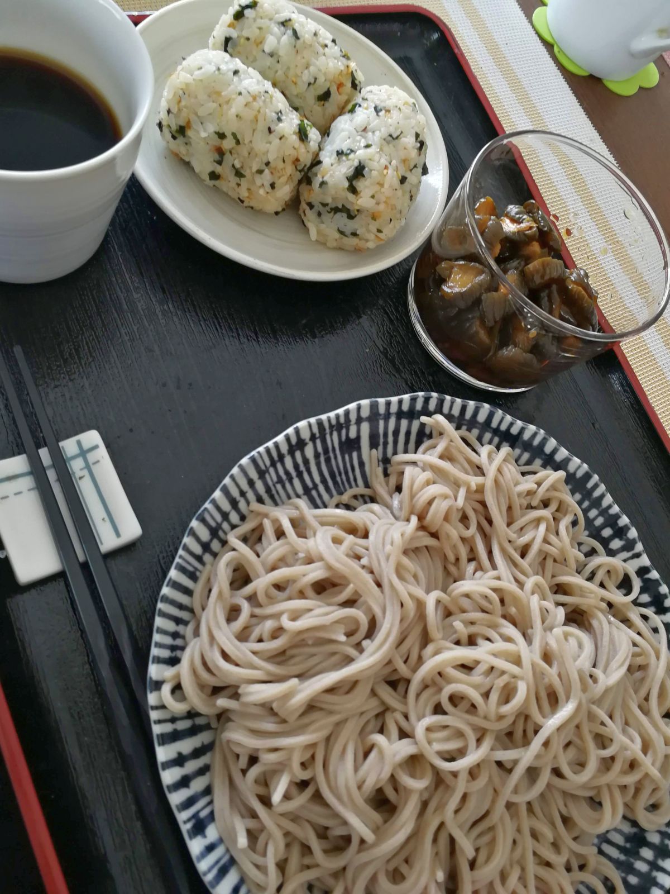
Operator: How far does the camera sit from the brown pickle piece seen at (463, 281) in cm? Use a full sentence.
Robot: The brown pickle piece seen at (463, 281) appears at a camera distance of 43.6 cm.
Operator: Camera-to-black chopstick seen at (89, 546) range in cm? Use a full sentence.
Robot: Seen from the camera, the black chopstick seen at (89, 546) lies at a depth of 36.8 cm.
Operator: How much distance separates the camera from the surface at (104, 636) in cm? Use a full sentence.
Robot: From where the picture was taken, the surface at (104, 636) is about 35.9 cm away.
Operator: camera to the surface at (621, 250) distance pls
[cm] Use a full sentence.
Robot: The surface at (621, 250) has a depth from the camera of 51.8 cm.
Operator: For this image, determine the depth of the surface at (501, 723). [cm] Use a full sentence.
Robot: From the lens, the surface at (501, 723) is about 37.9 cm away.
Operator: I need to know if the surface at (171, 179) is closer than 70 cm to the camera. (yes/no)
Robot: yes
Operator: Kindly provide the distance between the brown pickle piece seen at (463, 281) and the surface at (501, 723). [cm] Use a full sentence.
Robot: The distance separating the brown pickle piece seen at (463, 281) and the surface at (501, 723) is roughly 18.4 cm.
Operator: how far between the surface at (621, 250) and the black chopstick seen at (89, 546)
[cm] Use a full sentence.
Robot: Measured in 3D, the distance from the surface at (621, 250) to the black chopstick seen at (89, 546) is 31.3 cm.
